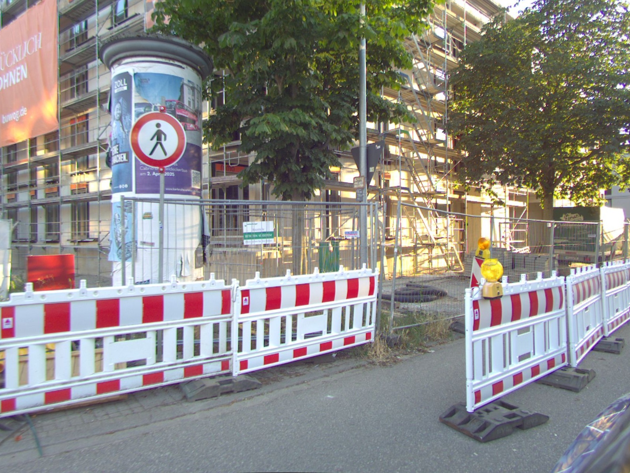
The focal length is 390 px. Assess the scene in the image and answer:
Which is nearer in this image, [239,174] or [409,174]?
[239,174]

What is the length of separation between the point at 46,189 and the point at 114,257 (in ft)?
58.7

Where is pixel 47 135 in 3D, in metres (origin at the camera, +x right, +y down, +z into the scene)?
(-13.95, -5.06, 19.31)

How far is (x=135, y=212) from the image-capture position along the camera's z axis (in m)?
5.27

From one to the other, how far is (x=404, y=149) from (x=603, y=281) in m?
9.92

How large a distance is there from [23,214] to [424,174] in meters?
21.5

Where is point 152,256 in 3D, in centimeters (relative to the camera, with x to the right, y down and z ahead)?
(-228, 27, 532)

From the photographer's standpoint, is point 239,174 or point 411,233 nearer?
point 239,174

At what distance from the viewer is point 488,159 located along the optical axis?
45.6 ft

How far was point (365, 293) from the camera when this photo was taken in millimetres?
10639

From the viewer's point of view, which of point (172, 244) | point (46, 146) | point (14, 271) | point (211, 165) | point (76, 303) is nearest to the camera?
point (172, 244)

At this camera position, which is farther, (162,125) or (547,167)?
(547,167)

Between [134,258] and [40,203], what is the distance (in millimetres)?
17341

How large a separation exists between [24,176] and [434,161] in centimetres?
2201

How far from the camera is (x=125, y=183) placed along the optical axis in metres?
5.41

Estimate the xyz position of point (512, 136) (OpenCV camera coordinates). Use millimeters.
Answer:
(6835, -3320, 14102)

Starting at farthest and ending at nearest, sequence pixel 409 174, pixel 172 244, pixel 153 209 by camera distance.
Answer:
pixel 409 174 → pixel 172 244 → pixel 153 209

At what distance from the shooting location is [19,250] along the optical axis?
2094cm

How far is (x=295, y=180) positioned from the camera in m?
7.52

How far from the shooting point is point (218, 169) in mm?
13690

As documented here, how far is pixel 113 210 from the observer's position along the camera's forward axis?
5.55m

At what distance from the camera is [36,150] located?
19.9 m

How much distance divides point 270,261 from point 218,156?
419cm
